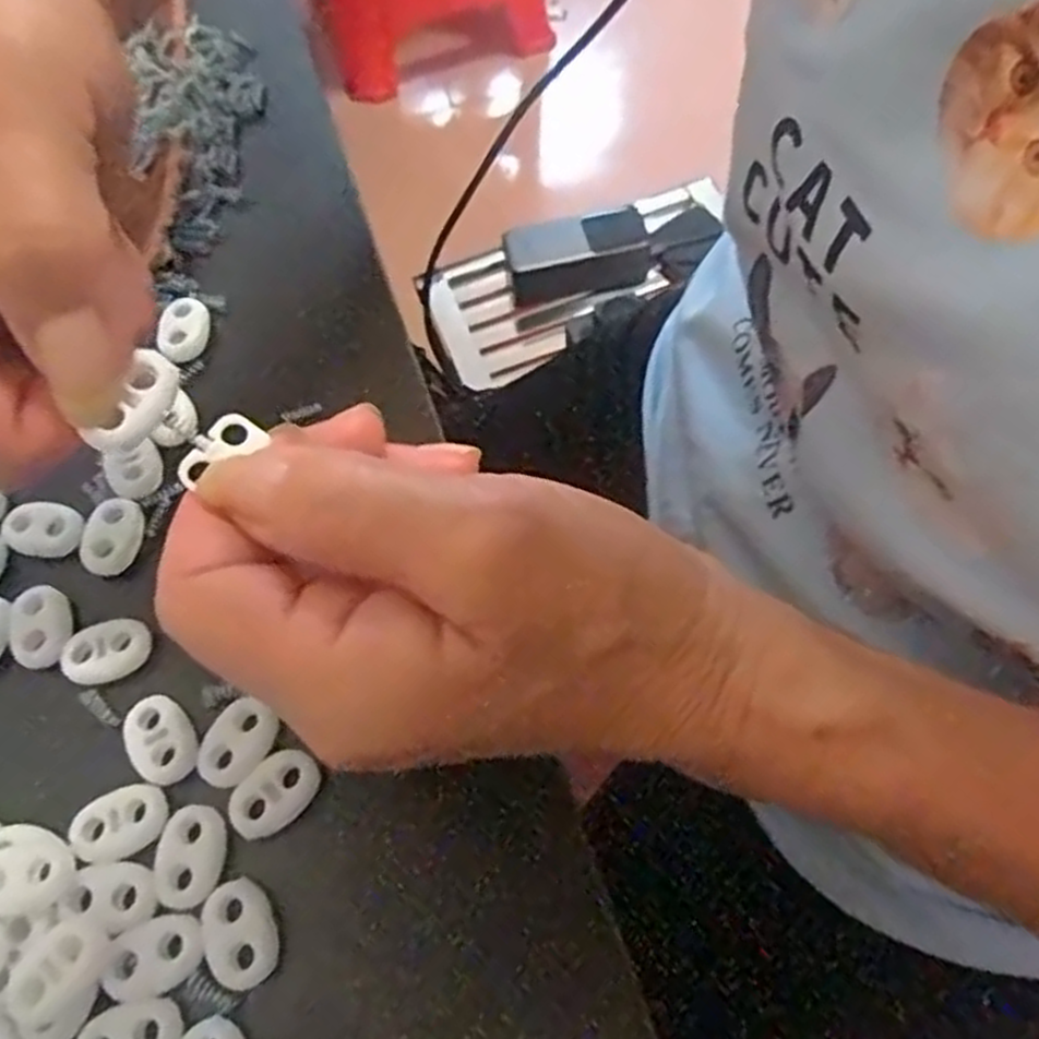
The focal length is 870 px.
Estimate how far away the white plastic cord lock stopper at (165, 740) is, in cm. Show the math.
Endpoints: (160, 694), (160, 787)
Actual size ≈ 2.3 cm
Size in the image = 787 - 694 = 93 px
Distance = focal length × actual size / size in the image = 870 × 2.3 / 93 = 21.5 cm
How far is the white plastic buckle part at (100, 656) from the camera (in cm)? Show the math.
Endpoints: (61, 669), (152, 635)
Actual size ≈ 2.5 cm
Size in the image = √((152 - 61)² + (669 - 635)²) = 97 px
Distance = focal length × actual size / size in the image = 870 × 2.5 / 97 = 22.4 cm
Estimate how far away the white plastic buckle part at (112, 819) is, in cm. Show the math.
Endpoints: (71, 847), (167, 802)
Actual size ≈ 2.5 cm
Size in the image = √((167 - 71)² + (847 - 802)²) = 106 px
Distance = focal length × actual size / size in the image = 870 × 2.5 / 106 = 20.5 cm
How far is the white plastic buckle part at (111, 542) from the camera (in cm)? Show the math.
Endpoints: (113, 497), (113, 577)
Actual size ≈ 2.2 cm
Size in the image = 577 - 497 = 80 px
Distance = focal length × actual size / size in the image = 870 × 2.2 / 80 = 23.9 cm
